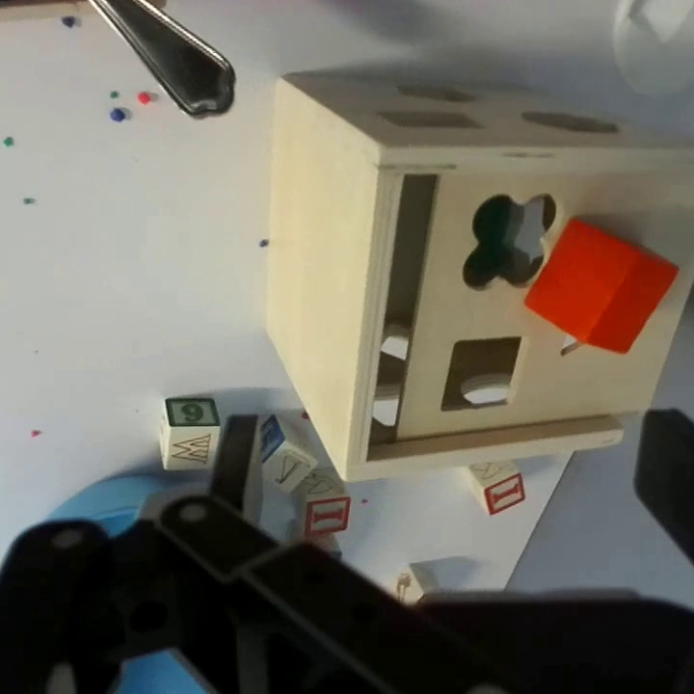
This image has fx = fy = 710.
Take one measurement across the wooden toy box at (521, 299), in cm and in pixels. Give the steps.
True size ≈ 20.1 cm
Opposite edges: (267, 266), (680, 320)
Size in the image = √((680 − 267)² + (320 − 266)²) = 417 px
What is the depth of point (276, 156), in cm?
35.7
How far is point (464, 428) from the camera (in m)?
0.316
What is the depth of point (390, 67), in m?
0.356
